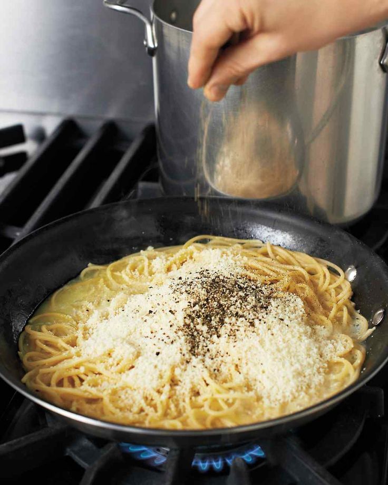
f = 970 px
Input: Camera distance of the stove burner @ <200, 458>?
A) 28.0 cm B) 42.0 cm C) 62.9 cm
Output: C
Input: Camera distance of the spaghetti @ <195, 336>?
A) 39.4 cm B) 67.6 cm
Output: B
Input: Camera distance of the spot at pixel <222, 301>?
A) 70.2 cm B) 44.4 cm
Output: A
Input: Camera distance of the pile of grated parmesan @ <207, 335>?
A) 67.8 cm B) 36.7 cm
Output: A
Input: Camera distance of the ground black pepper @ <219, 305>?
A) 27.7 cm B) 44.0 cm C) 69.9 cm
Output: C
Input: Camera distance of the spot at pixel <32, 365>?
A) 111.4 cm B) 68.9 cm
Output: B
